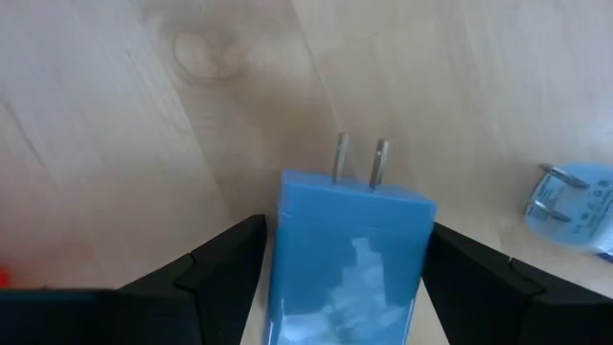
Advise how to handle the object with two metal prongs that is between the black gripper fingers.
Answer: Grip it by its flat blue sides and avoid bending the metal prongs.
Can you tell if the spot at (x=133, y=264) is more than 0.22 meters away from the camera?
Answer: No
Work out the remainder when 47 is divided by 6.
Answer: 5
How far back from the lens is the spot at (x=147, y=172)? Answer in m. A rough figure will do.
Answer: 0.10
In this photo, does the blue plug adapter near (x=347, y=259) lie less than 0.2 meters from the point the shot was taken from?
Answer: Yes
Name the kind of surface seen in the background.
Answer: A light wood-look surface
Could you tell me how far apart the spot at (x=369, y=30) and the blue plug adapter near (x=347, y=259) really are? Answer in m. A rough figure will do.
Answer: 0.08
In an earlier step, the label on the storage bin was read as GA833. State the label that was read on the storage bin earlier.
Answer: GA833
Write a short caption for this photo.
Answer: Gripper holding a blue two-pronged object
